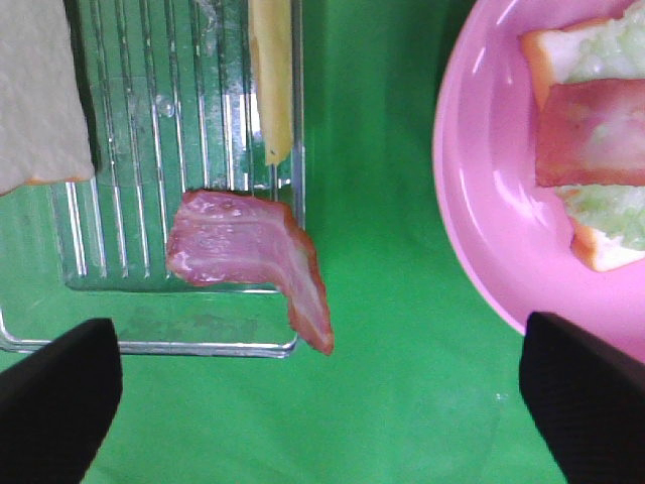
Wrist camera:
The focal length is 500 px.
Am I, at my fingertips, closer than 30 centimeters to the bread located at (43, 125)?
Yep.
Determine if the bacon located at (592, 120) is positioned left of the end effector.
Nope.
Side of the plate located at (509, 231) with respect to the end effector: left or right?
It's right for the plate located at (509, 231).
Would the bacon located at (592, 120) remain out ahead of the end effector after it moves 19 centimeters forward?
Nope.
how far do I still have to push forward to be even with the plate located at (509, 231)
Round it.
It's 12 centimeters.
